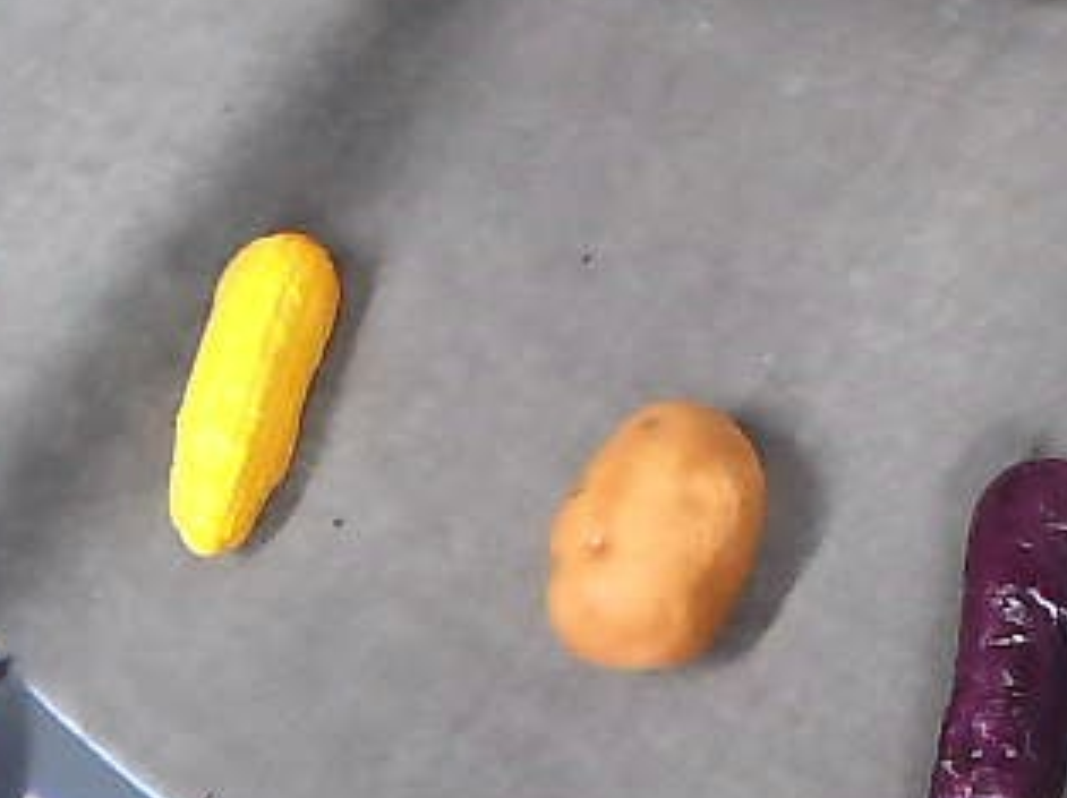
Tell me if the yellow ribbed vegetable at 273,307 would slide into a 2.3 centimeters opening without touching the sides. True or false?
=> False.
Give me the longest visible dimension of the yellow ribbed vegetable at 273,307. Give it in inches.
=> 5.1 inches.
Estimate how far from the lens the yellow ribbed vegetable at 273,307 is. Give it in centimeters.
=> 59.6 centimeters.
